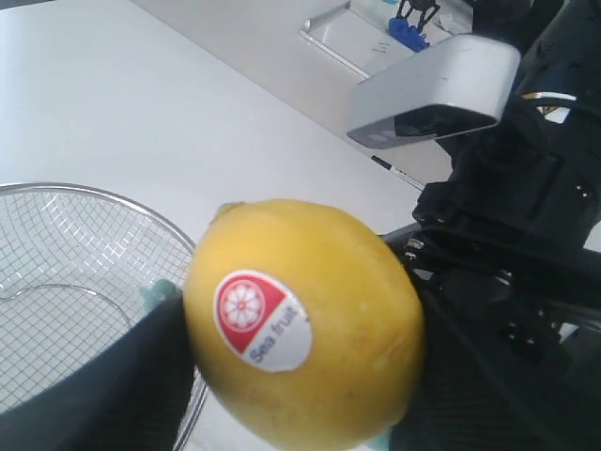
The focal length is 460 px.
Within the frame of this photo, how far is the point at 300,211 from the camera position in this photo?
105 millimetres

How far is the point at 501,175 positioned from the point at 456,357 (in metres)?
0.10

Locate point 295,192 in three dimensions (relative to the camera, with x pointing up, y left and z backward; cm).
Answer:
(1.6, 0.5, -58.2)

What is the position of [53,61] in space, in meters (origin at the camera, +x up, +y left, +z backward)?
(0.170, 0.291, -0.553)

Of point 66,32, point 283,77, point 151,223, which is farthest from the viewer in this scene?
point 283,77

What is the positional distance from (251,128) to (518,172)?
50.4cm

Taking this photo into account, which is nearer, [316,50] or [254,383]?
[254,383]

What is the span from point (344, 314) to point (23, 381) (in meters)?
0.29

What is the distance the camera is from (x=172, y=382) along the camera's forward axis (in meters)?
0.10

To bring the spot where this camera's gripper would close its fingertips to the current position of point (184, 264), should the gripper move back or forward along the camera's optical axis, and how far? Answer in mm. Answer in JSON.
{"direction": "forward", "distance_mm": 236}

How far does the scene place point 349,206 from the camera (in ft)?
2.01

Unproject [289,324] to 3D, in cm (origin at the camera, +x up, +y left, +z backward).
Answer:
(-2.3, 0.2, -9.1)

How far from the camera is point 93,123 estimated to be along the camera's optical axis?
50.7 centimetres

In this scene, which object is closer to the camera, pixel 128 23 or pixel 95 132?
pixel 95 132

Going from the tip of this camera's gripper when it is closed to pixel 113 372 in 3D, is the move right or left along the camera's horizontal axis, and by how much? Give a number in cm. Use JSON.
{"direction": "left", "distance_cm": 3.3}

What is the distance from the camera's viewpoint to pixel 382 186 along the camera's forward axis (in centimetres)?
69.4

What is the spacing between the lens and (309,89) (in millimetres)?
835

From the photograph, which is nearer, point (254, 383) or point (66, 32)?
point (254, 383)

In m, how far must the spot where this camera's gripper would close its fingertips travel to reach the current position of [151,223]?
0.27

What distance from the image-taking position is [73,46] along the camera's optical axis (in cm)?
59.5

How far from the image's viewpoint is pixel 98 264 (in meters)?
0.36

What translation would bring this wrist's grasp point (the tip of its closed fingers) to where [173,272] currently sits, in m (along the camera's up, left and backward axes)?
(-0.020, 0.099, -0.239)

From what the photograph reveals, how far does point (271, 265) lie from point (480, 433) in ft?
0.16

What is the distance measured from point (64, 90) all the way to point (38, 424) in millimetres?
537

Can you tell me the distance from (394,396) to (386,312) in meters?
0.02

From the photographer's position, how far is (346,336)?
0.09 metres

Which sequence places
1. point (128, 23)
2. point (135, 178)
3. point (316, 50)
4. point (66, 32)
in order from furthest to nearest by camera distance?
point (316, 50), point (128, 23), point (66, 32), point (135, 178)
